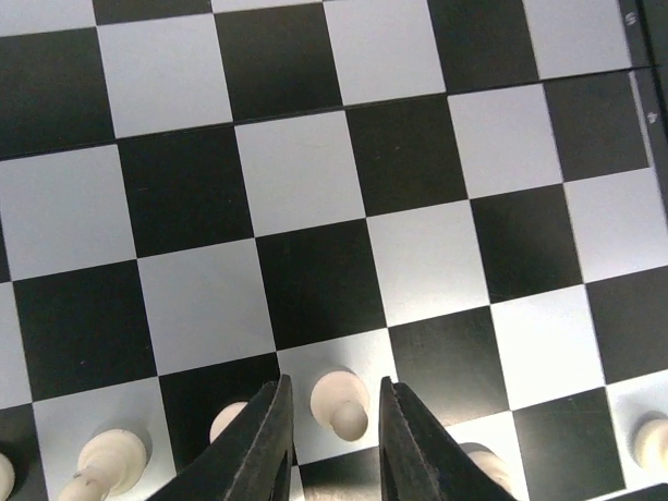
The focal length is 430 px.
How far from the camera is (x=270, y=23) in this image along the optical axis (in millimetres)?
122

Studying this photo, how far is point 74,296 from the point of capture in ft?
0.36

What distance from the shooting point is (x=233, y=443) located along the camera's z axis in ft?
0.21

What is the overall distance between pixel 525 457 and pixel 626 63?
12.7cm

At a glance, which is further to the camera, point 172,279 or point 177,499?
point 172,279

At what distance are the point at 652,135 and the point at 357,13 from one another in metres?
0.10

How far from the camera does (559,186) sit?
0.13 metres

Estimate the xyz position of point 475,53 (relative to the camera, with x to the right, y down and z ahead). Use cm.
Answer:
(4.3, -6.0, 13.0)

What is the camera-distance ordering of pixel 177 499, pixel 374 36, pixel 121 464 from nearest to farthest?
pixel 177 499
pixel 121 464
pixel 374 36

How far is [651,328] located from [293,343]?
0.11 metres

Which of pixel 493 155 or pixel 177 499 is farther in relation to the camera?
pixel 493 155

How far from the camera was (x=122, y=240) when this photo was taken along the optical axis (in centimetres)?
11.3

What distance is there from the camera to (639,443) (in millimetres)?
126

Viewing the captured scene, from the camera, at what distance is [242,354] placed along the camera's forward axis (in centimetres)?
11.5

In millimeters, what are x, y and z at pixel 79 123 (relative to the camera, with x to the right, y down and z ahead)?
(-68, -34, 114)

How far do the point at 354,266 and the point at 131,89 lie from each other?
7.8 cm

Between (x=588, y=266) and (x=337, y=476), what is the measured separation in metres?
0.10

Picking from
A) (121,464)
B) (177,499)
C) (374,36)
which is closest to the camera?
(177,499)

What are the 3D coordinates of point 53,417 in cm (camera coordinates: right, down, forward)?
(-7.2, 4.3, 10.8)

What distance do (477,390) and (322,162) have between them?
0.08 m

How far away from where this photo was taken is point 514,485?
121 mm

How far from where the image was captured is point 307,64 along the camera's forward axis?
123 millimetres
